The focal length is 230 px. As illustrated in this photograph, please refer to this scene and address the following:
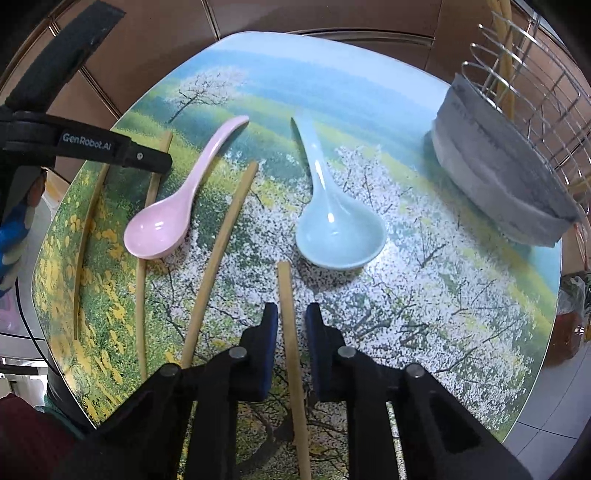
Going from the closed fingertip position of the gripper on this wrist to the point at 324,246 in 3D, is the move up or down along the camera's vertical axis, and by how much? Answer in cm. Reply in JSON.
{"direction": "up", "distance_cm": 3.8}

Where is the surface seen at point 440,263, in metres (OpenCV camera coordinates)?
(0.100, 0.010, 0.131)

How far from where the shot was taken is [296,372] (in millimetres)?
120

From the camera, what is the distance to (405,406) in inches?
2.09

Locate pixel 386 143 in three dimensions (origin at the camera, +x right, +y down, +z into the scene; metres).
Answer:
(0.078, -0.088, 0.162)

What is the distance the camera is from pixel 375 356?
11.9 centimetres

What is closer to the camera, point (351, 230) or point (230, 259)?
point (351, 230)

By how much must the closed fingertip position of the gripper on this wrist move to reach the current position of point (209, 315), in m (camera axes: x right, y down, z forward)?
(-0.055, 0.007, 0.006)

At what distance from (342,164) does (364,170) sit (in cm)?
1.7

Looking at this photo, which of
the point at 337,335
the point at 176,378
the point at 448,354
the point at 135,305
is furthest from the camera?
the point at 135,305

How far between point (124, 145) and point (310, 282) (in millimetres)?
143

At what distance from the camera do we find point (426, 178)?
0.491 ft

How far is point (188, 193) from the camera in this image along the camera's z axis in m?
0.15

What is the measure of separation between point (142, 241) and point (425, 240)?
0.630ft

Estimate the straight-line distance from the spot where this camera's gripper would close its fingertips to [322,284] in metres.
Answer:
0.02

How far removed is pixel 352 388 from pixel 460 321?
111 millimetres

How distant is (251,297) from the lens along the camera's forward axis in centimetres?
13.7

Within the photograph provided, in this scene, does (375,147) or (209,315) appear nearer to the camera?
(209,315)

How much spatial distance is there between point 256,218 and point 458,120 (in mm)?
158

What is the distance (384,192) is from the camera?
0.15 metres

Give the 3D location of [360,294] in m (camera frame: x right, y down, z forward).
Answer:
(0.041, 0.028, 0.131)

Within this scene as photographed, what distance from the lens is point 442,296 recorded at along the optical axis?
0.12m

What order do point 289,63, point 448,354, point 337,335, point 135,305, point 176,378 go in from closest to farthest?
1. point 176,378
2. point 337,335
3. point 448,354
4. point 135,305
5. point 289,63

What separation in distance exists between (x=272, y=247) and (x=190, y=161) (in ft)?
0.36

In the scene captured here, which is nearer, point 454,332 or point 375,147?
point 454,332

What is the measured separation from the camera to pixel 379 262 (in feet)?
0.45

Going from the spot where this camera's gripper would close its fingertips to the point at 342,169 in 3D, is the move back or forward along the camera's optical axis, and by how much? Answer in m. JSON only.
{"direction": "forward", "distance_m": 0.028}
